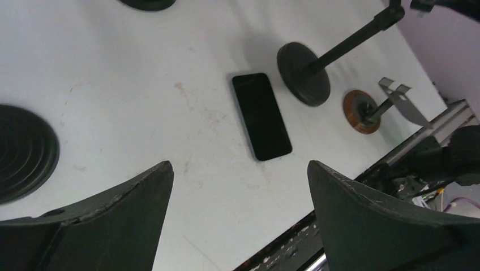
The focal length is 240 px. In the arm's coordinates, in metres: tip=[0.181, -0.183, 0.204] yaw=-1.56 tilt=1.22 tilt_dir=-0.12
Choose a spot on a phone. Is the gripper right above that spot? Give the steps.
Phone: at (252, 87)
Where the gripper would land: (187, 192)
Gap right in the image ≈ 0.094 m
Gap up in the image ≈ 0.173 m
Image right, in the arm's axes = (cos(yaw), sin(yaw)) = (cos(-1.56), sin(-1.56)) = (0.011, -1.000)
Image up, in the arm's axes = (-sin(yaw), cos(yaw)) = (1.000, 0.011)
Move = gap right * image right + gap up * image up = 0.094 * (0.011, -1.000) + 0.173 * (1.000, 0.011) = (0.174, -0.092) m
Target = tip + move = (0.181, -0.183) + (0.174, -0.092) = (0.355, -0.275) m
Distance to move = sqrt(0.174^2 + (-0.092)^2) = 0.197 m
Lined up (within 0.02 m)? 0.197 >= 0.02, so no
